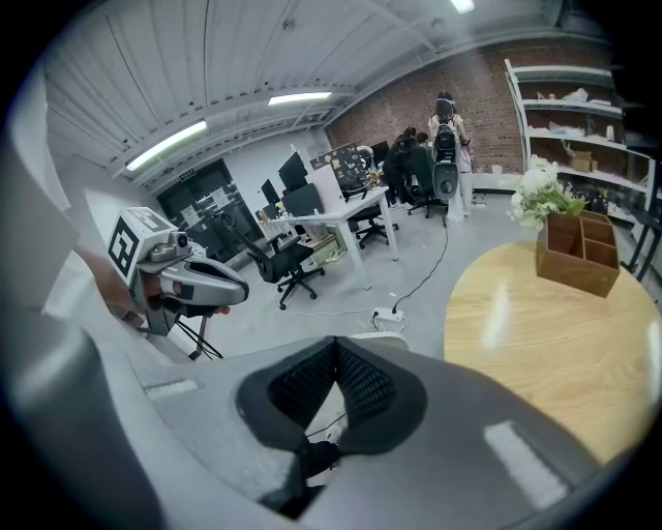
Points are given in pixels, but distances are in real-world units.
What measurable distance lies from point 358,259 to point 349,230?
0.868 feet

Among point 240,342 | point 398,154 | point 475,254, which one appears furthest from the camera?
point 398,154

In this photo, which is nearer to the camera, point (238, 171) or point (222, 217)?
point (222, 217)

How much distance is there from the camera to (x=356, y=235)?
2.379 metres

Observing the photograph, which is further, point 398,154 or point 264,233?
point 264,233

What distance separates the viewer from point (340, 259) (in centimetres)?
209.3

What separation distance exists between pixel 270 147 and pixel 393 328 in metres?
4.853

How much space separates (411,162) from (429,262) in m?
1.480

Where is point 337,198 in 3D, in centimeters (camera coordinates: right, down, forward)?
(1.9, -44.2, 106.0)

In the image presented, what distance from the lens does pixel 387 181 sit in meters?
2.810

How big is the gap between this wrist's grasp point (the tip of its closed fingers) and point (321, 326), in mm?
1266

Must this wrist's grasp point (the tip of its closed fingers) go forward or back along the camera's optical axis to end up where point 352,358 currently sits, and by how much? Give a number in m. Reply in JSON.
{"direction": "back", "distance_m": 0.021}

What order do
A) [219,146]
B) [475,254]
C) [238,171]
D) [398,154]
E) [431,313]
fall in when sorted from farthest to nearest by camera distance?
1. [238,171]
2. [219,146]
3. [398,154]
4. [475,254]
5. [431,313]

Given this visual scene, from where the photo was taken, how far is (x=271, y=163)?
3656 mm

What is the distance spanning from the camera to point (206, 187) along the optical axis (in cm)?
301.4

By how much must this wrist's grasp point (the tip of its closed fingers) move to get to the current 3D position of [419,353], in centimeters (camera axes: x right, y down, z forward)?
(51.2, 50.3, 68.1)

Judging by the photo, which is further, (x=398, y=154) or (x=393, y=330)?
(x=398, y=154)

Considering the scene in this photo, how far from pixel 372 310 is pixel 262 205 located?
3.937 metres

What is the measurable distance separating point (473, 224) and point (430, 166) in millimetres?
976

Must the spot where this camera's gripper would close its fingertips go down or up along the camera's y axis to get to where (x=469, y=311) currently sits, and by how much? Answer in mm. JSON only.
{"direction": "down", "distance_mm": 46}

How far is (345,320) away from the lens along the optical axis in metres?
1.225

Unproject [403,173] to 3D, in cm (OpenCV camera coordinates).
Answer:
(110.2, -139.6, 219.2)

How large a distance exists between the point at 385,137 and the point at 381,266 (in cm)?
325.8

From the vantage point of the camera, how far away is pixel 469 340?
0.204 metres

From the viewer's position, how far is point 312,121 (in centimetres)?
360.0

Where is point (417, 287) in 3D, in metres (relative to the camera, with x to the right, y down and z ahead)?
(0.687, 0.222, 1.206)

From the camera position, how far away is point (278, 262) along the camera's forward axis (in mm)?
1580
